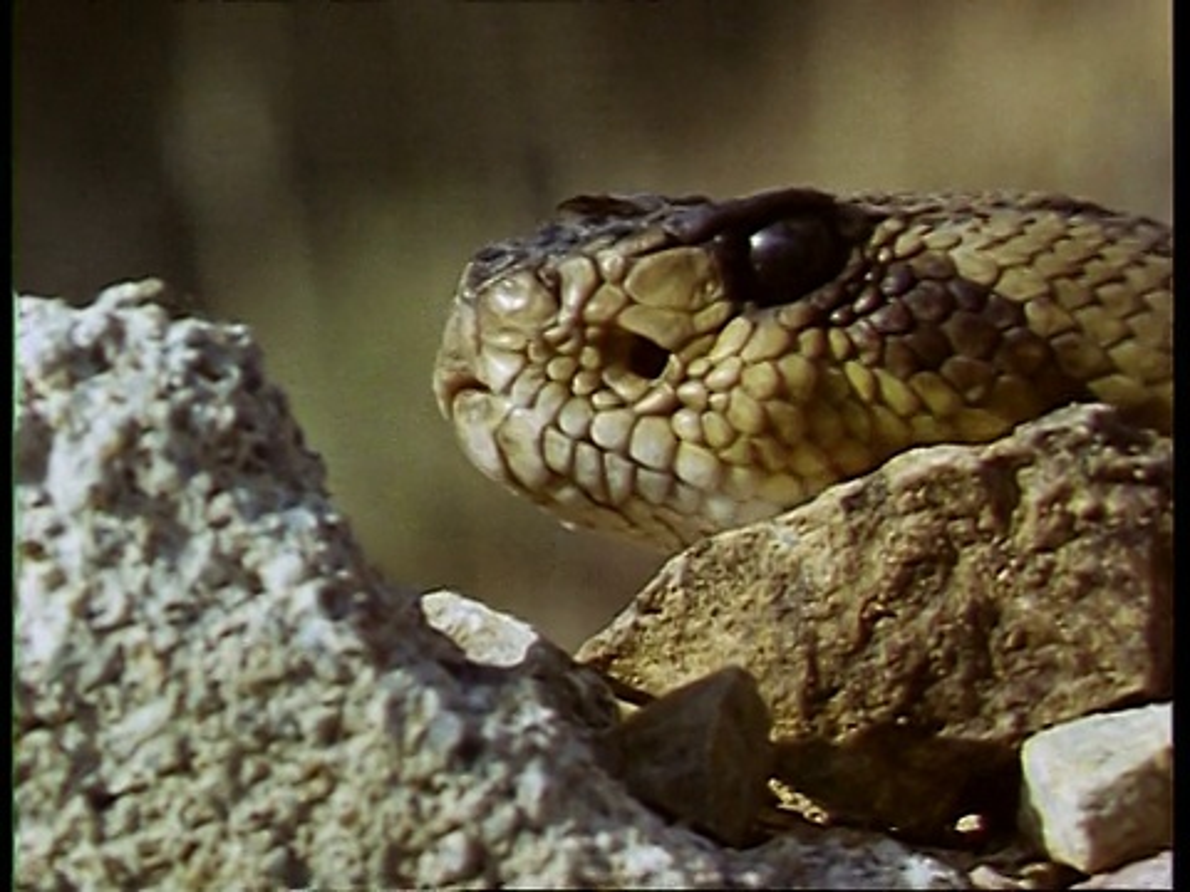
The rock located at x=930, y=615 lies at roughly 16 cm from the camera.
